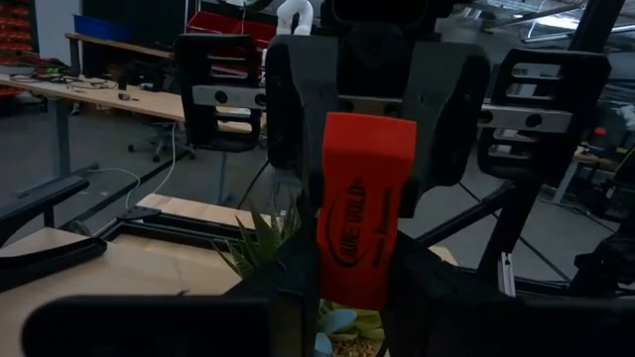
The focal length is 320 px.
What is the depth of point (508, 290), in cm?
58.9
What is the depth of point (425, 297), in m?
0.062
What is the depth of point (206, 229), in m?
0.653
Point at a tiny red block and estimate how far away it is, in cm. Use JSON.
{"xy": [366, 207], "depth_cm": 7.9}
